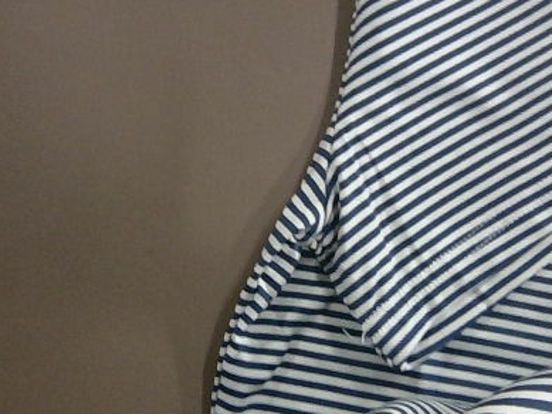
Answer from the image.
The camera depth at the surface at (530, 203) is 29.5 centimetres.
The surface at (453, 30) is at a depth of 30.0 centimetres.
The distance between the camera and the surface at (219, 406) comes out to 27.8 centimetres.
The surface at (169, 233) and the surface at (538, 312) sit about 16.6 centimetres from each other.
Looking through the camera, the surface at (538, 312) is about 29.2 centimetres away.
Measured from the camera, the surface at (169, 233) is 29.0 centimetres away.
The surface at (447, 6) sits 30.1 centimetres from the camera.
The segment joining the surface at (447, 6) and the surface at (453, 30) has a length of 1.2 centimetres.
